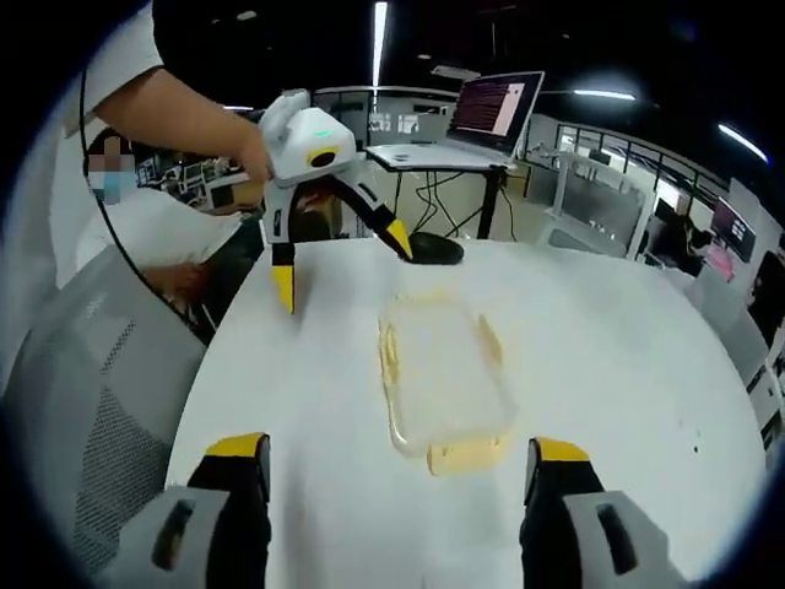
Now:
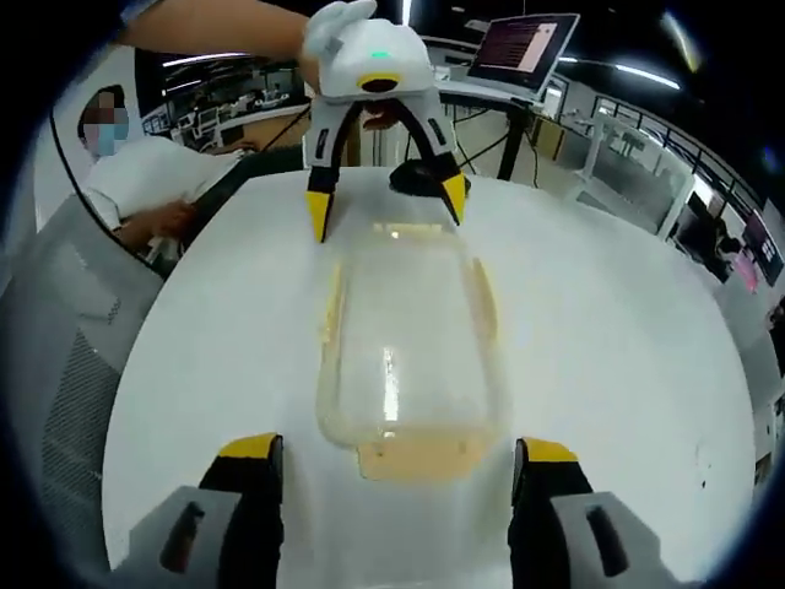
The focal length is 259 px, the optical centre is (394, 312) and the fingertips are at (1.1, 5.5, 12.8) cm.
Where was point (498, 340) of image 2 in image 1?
[504, 366]
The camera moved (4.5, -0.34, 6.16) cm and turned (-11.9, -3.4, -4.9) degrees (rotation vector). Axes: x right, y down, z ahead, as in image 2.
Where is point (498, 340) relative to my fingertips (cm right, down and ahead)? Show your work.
Same point in image 1: (504, 366)
Lens distortion: too large to triangulate
Depth ≈ 17.4 cm
Right of the camera ≈ 7.5 cm
Down from the camera ≈ 2.0 cm
Offset = (right, down, depth) - fingertips = (7.5, 2.0, 17.4) - (1.1, 5.5, 12.8) = (6.4, -3.5, 4.6) cm
Between the fingers? no
